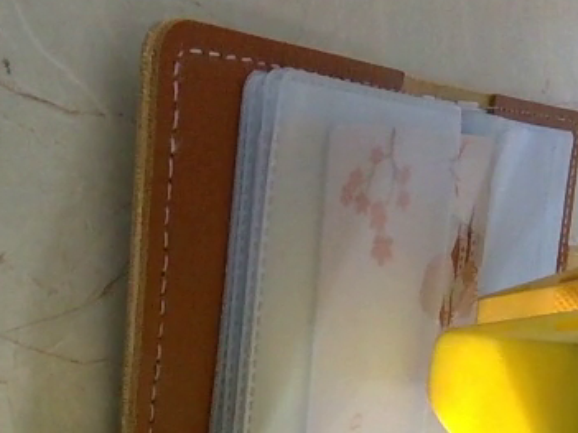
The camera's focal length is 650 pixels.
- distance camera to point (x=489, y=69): 16 centimetres
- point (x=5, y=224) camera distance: 7 centimetres
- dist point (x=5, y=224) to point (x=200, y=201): 2 centimetres
